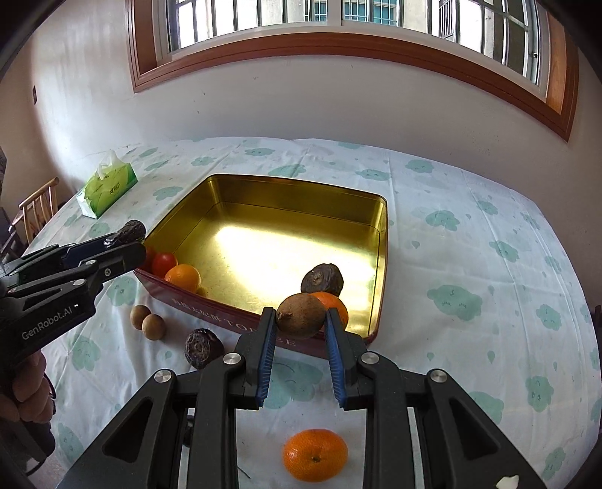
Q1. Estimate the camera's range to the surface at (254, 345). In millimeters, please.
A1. 81 mm

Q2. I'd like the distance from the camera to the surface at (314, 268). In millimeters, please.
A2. 213 mm

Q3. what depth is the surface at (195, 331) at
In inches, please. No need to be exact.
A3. 7 in

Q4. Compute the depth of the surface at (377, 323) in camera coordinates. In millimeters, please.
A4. 145 mm

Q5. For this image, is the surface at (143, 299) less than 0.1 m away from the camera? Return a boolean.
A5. False

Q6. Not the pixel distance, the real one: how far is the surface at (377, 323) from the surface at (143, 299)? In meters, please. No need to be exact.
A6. 0.24 m

